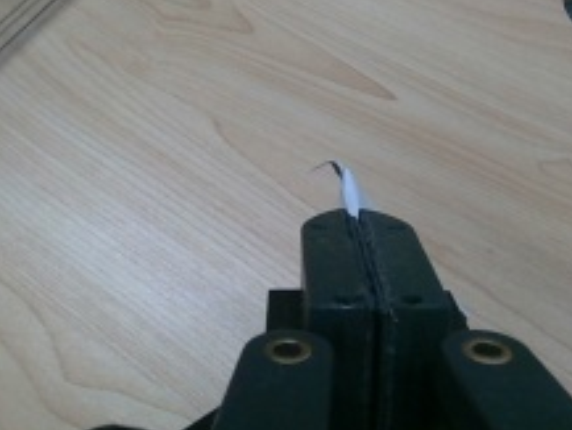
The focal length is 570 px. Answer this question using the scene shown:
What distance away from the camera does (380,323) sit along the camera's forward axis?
0.269ft

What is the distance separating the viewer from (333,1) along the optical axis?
268 millimetres

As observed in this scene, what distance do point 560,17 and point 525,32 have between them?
2.0cm

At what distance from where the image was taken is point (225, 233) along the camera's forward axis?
213mm

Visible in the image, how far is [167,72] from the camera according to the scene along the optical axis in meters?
0.25

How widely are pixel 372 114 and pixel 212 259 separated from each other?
9.0 cm

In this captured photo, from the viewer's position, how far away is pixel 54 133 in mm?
236

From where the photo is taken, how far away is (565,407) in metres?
0.06

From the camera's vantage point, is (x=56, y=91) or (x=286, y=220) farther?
(x=56, y=91)

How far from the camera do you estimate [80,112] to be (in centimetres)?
24.1

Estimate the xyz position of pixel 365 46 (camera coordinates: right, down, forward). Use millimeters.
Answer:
(35, -75, 255)

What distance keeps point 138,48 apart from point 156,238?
0.10m

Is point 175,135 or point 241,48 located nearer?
point 175,135

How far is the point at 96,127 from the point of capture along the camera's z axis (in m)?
0.24

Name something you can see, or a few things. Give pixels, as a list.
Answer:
- thin white packet (349, 188)

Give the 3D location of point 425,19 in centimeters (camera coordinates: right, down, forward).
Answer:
(6.4, -8.9, 26.2)

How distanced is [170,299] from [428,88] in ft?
0.45

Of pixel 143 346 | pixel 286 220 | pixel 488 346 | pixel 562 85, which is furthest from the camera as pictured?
pixel 562 85
